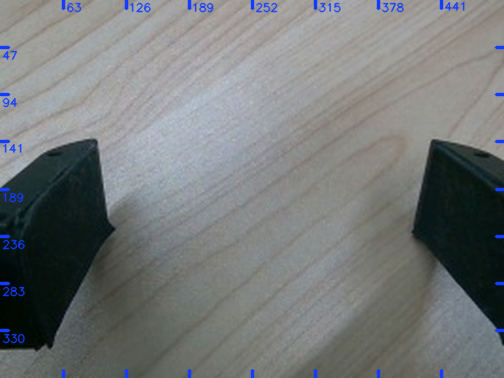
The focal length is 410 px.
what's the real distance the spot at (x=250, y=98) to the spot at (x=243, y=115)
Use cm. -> 0.6 cm.
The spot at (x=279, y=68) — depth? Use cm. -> 12.2 cm.
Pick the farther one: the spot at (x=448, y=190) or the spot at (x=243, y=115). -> The spot at (x=243, y=115).
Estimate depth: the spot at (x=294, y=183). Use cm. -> 10.8 cm.
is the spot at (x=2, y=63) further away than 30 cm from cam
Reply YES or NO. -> NO.
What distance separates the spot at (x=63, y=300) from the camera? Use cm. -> 6.6 cm.
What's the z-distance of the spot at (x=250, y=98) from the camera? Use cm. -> 11.7 cm.
